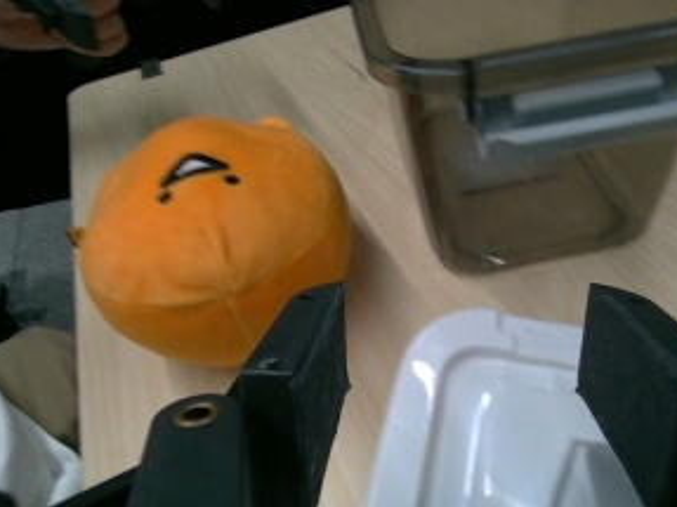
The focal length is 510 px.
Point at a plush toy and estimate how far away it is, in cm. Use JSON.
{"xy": [215, 234], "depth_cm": 19.4}
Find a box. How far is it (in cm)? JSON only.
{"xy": [553, 100], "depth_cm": 19.3}
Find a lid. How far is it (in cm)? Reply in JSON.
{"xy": [444, 45], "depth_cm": 38.4}
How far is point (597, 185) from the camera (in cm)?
24.8
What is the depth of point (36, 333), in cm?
40.1
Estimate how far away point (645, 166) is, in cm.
24.4
